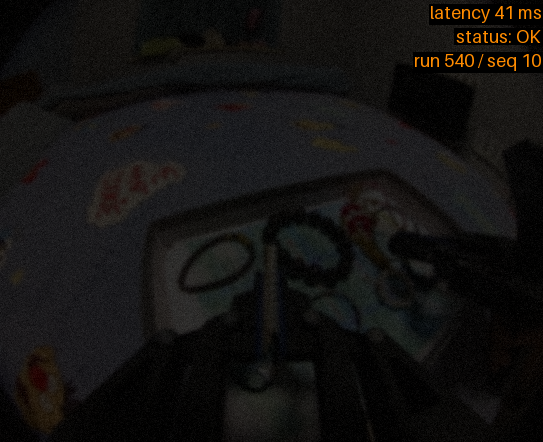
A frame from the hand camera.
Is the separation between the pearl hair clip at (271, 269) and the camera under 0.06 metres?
No
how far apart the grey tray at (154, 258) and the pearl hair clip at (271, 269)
About 0.099 metres
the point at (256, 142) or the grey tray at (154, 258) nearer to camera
The grey tray at (154, 258)
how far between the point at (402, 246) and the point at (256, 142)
About 0.302 metres
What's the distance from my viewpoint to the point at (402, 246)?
About 0.142 metres
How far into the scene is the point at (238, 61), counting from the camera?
About 1.622 metres
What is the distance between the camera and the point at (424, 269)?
About 0.167 metres
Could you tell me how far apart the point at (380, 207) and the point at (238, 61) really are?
About 2.181 metres
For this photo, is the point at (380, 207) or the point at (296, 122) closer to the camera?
The point at (380, 207)
